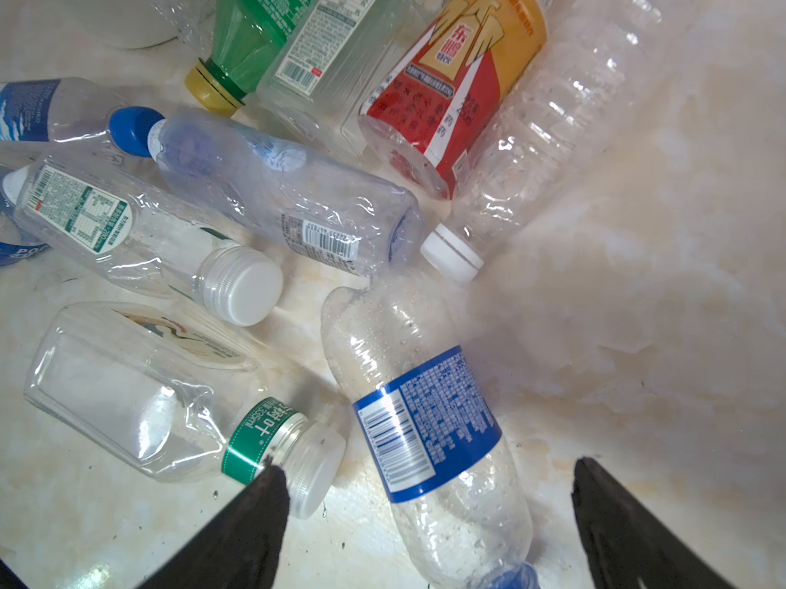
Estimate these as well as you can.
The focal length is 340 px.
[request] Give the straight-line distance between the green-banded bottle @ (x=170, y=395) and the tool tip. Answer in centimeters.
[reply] 14.4
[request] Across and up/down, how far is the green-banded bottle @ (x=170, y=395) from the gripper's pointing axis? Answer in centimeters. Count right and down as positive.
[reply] -12.5, +3.2
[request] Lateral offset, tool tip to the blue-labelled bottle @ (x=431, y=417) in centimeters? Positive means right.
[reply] +0.2
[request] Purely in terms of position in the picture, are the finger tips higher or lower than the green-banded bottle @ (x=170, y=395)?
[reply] lower
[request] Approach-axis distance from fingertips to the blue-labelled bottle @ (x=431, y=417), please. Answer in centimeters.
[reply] 3.6
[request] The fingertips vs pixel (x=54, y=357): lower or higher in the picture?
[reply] lower
